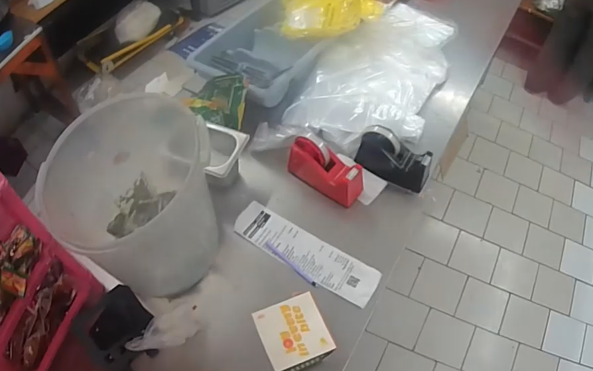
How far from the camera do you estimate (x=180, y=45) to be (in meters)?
1.28

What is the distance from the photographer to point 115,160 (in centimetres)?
77.1

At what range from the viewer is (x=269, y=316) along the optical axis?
25.92 inches

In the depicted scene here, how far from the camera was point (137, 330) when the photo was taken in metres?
0.71

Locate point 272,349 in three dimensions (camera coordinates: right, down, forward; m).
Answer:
(-0.049, 0.262, 0.628)

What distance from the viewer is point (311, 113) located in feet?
3.11

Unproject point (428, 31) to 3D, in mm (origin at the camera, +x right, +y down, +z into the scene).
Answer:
(381, -474, 1136)

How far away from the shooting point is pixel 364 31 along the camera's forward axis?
1.07m

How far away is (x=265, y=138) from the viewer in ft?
3.05

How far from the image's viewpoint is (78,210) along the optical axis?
0.77 metres

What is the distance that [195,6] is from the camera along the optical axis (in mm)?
2594

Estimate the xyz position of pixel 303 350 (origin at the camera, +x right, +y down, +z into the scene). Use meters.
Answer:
(0.001, 0.264, 0.624)

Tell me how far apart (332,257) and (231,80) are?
46.3 cm
